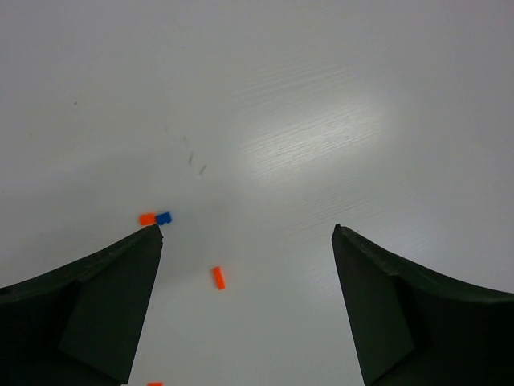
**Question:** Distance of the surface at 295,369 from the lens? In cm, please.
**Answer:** about 38.0 cm

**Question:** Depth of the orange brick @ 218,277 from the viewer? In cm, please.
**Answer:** about 35.4 cm

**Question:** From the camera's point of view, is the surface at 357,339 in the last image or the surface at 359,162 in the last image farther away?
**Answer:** the surface at 359,162 in the last image

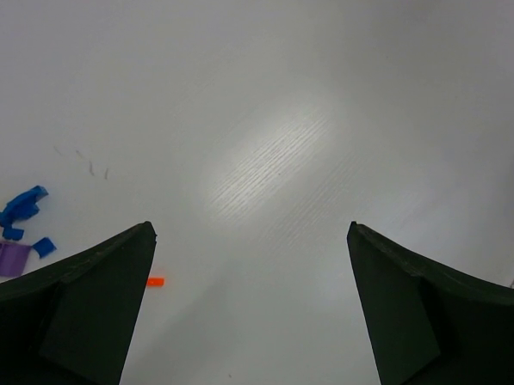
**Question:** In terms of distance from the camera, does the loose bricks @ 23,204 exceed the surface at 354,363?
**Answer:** no

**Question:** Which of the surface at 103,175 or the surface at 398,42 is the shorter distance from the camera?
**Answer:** the surface at 103,175

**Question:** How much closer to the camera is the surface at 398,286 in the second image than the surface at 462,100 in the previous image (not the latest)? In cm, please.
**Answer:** 29.1 cm

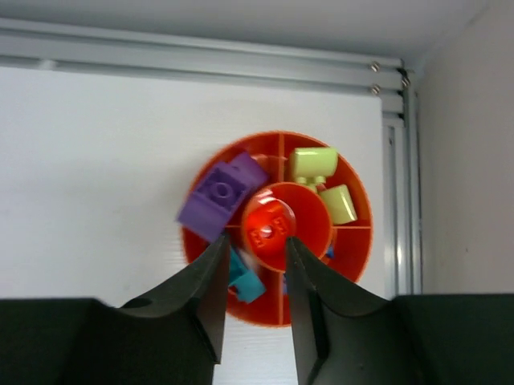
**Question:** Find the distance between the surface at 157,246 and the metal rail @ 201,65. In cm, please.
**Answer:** about 20.5 cm

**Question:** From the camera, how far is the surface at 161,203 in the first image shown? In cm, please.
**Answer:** about 34.0 cm

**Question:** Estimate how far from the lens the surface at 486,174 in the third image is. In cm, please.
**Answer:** about 30.0 cm

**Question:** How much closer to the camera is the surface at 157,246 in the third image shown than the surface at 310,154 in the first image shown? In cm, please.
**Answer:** 4.8 cm

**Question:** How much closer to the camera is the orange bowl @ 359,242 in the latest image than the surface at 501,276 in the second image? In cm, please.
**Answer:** 18.4 cm

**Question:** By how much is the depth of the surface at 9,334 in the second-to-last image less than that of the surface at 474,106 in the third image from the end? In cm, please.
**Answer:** 32.1 cm

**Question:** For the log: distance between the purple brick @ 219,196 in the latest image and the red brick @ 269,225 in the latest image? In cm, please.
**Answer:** about 7.2 cm

